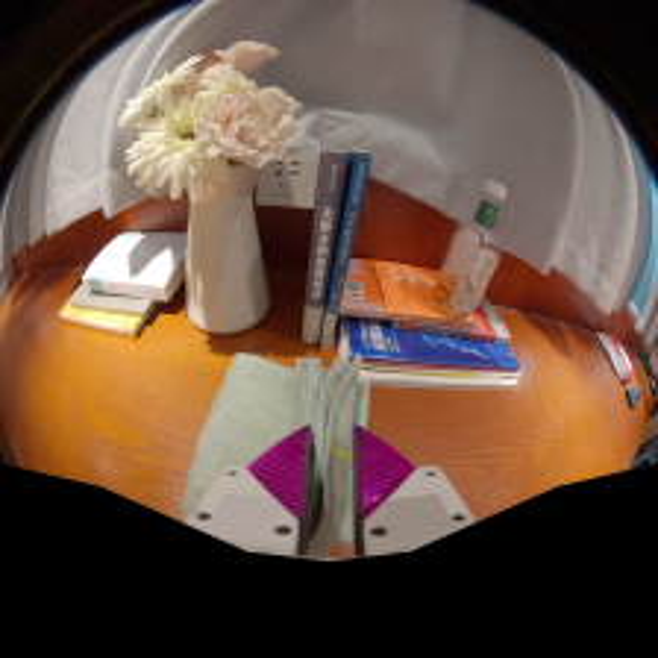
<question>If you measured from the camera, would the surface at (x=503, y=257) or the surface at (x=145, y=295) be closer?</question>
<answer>The surface at (x=145, y=295)</answer>
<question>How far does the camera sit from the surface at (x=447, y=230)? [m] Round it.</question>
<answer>0.40 meters</answer>
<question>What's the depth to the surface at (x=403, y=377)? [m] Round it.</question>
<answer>0.31 meters</answer>
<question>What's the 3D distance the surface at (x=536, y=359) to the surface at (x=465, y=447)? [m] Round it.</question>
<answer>0.29 meters</answer>
